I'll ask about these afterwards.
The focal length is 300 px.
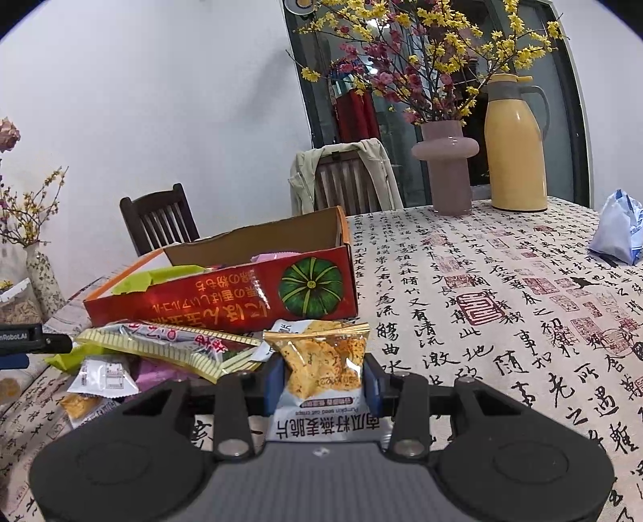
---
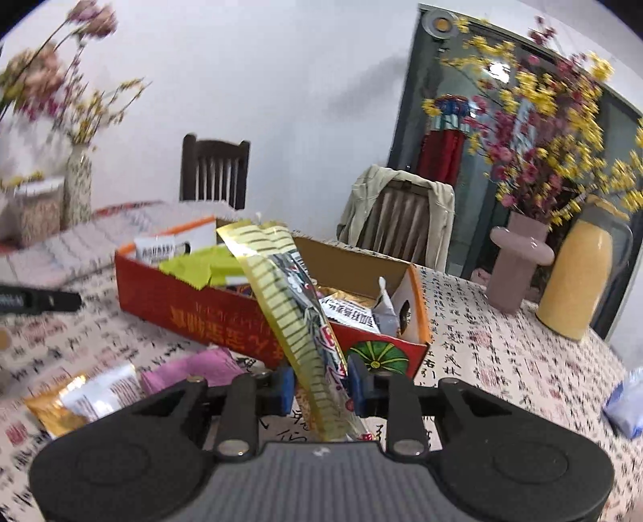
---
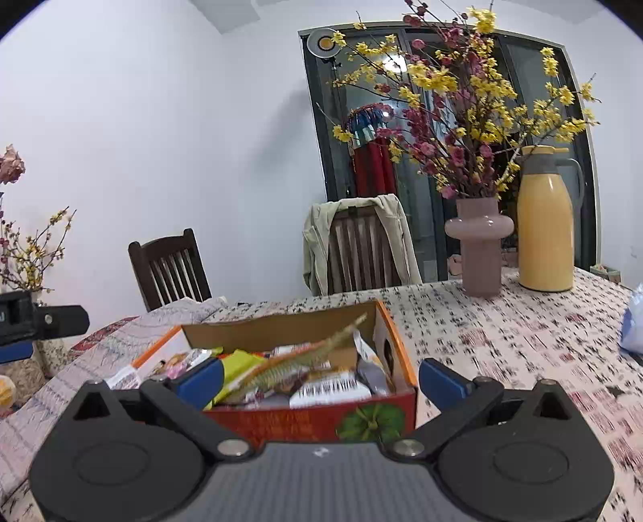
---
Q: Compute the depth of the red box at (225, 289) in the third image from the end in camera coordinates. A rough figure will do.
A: 10 inches
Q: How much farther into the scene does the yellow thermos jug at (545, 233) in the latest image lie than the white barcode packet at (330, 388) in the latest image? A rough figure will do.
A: 10 inches
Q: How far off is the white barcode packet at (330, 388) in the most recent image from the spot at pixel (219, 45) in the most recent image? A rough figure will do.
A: 96 inches
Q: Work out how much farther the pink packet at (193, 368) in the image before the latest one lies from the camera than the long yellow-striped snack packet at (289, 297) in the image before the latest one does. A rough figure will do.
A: 4 inches
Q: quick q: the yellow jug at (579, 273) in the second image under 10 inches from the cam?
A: no
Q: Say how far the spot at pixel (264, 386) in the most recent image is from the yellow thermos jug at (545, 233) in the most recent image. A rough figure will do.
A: 23 inches
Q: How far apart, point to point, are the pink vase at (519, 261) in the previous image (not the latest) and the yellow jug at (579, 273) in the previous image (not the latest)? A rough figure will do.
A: 6 inches
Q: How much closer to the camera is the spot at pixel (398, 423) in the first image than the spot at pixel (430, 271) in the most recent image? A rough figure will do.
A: 83 inches
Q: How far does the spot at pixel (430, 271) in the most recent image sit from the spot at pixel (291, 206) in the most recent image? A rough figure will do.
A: 44 inches
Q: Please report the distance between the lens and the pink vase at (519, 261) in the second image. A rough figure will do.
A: 20 inches
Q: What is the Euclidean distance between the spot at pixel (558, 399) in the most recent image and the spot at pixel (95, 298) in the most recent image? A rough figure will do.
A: 39 inches
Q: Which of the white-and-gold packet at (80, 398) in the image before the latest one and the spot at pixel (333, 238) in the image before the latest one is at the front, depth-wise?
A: the white-and-gold packet at (80, 398) in the image before the latest one
